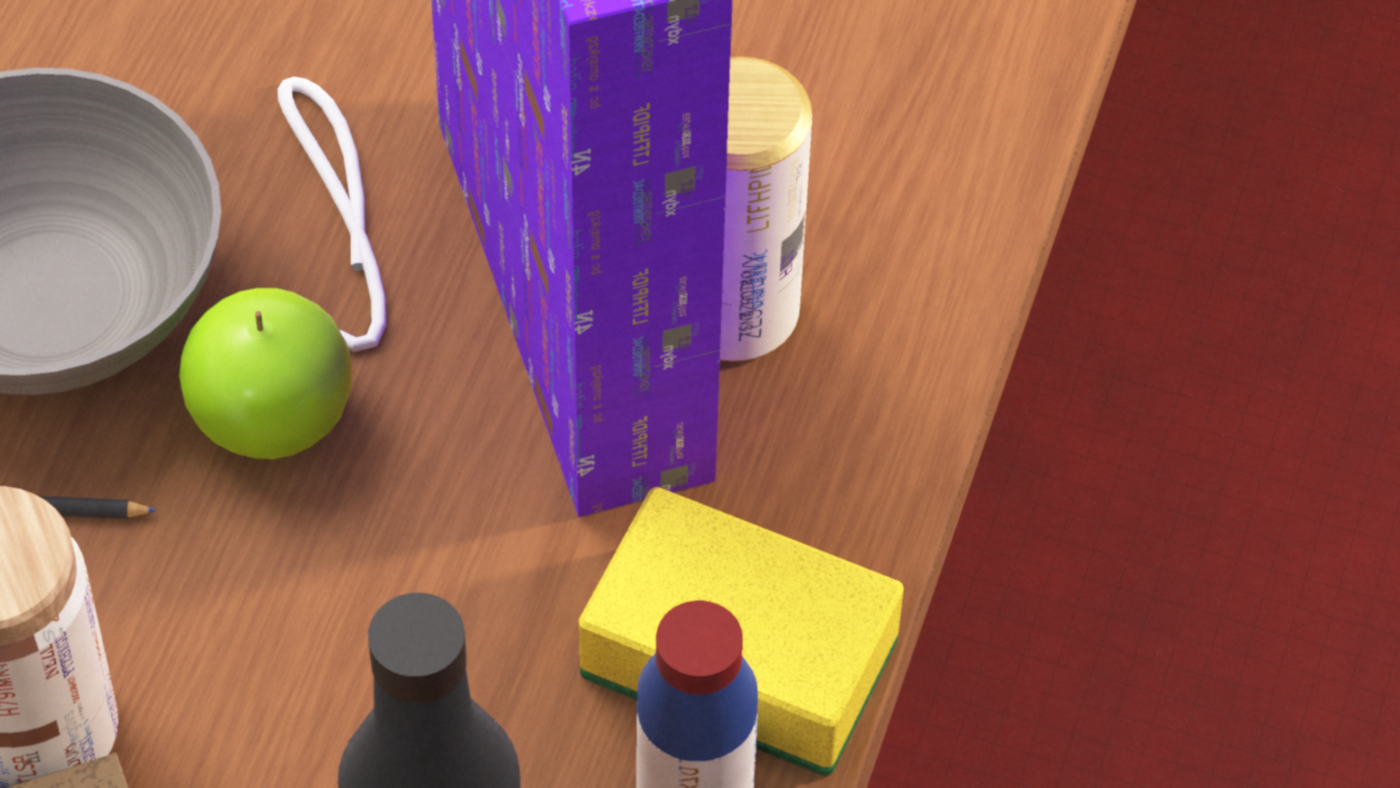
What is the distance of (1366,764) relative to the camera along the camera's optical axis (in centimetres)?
223.7

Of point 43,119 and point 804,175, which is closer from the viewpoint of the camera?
point 804,175

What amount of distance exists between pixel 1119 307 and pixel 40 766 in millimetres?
1135

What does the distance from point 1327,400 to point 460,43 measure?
3.311ft

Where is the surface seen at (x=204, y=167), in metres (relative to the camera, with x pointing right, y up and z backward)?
(-0.194, 0.089, -1.528)

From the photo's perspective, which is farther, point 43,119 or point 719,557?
point 43,119

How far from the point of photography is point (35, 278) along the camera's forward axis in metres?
1.56

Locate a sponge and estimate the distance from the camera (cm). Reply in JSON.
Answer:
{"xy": [780, 606], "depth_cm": 143.7}

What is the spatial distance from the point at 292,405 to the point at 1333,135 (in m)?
1.17

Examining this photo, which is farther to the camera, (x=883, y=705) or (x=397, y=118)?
(x=397, y=118)

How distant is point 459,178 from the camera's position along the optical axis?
1.59m

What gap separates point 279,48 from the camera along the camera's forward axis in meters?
1.63

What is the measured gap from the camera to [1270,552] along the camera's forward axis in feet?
7.59

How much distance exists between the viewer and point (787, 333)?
60.83 inches

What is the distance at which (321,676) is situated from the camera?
1465 mm

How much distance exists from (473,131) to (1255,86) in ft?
3.57

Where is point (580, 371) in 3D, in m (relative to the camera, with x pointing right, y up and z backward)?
(-0.043, 0.008, -1.422)

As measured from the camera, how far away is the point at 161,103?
1.54m
